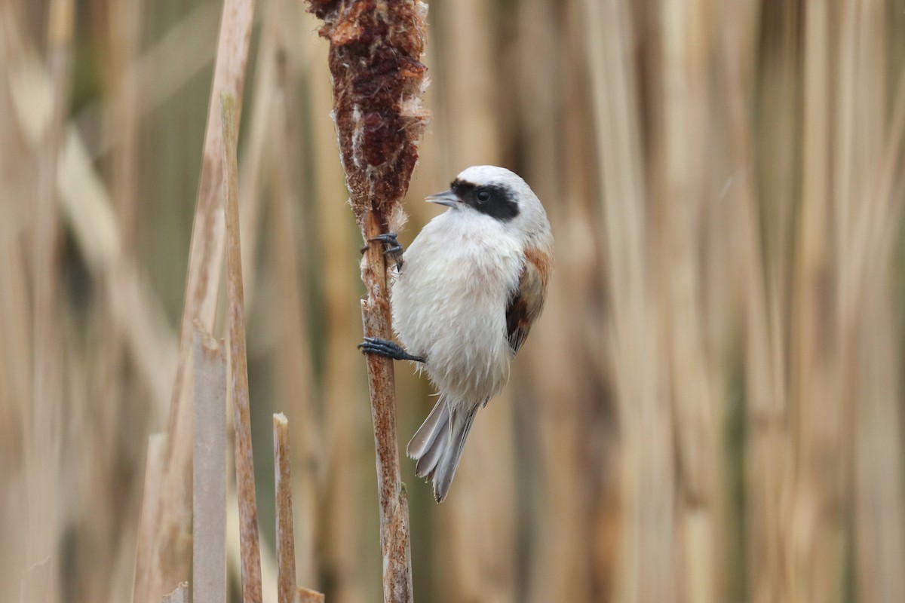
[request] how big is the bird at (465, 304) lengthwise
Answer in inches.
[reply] about 3.9 inches
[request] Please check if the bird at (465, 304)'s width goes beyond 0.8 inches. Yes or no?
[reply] yes
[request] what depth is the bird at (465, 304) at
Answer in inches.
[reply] about 14.3 inches
